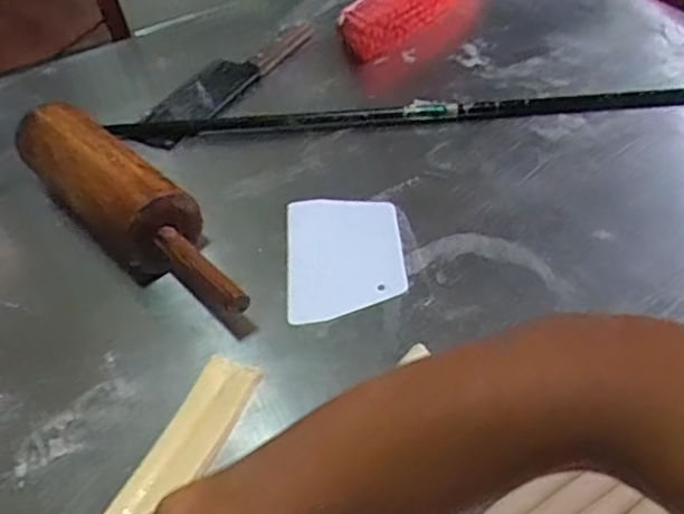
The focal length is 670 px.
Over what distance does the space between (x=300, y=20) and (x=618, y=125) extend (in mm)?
457

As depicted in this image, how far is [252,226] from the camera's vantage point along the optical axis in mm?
673

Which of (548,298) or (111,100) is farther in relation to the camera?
(111,100)

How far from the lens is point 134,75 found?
35.95 inches

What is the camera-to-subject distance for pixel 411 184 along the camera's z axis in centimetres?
66.8

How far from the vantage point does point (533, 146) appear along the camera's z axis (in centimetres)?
69.2

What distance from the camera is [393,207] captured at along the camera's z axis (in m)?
0.644

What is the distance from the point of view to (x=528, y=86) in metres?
0.787

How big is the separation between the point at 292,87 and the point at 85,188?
31.8 centimetres

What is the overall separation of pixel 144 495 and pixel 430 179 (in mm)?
387

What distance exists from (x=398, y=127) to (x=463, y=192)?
0.130m

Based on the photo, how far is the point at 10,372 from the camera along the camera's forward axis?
565 millimetres

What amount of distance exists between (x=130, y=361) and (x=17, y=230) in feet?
1.089

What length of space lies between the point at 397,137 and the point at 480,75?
0.482 ft

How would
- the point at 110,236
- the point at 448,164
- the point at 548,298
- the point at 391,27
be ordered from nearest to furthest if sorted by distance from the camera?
the point at 548,298 < the point at 110,236 < the point at 448,164 < the point at 391,27

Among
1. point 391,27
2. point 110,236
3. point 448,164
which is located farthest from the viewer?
point 391,27

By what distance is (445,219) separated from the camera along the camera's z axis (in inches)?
24.71

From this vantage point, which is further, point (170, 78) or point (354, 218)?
point (170, 78)

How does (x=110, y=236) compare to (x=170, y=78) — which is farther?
(x=170, y=78)

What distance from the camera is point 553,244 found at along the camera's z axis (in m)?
0.590

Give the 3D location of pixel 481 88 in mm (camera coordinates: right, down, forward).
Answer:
(158, -191, 763)

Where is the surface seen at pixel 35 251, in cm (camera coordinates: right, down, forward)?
(-36.4, -0.6, 80.0)

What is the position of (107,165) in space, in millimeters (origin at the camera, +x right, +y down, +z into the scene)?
(-212, -83, 611)
